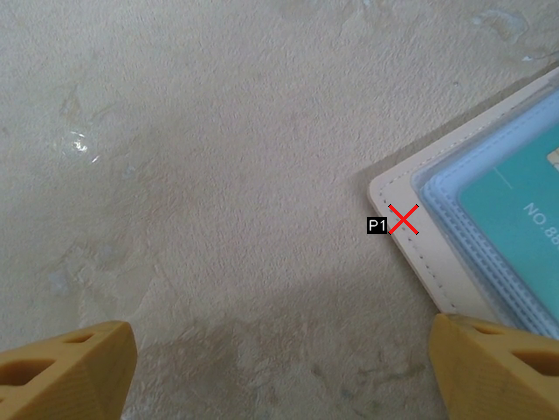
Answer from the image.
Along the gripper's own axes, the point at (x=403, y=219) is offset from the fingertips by 4 cm to the right, 3 cm up and 2 cm forward.
